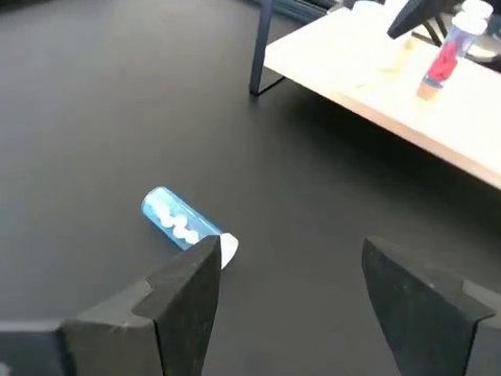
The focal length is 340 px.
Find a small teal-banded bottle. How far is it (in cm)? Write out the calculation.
Position in the image: (184, 225)
Endpoints: (176, 244), (198, 213)
Span in pixels = √((198 - 176)² + (244 - 213)²) = 38 px
Real span ≈ 2.2 cm
Depth = focal length · real span / span in pixels = 340 · 2.2 / 38 = 19.7 cm
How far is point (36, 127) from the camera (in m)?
0.256
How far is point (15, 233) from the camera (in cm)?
19.9
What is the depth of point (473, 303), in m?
0.063
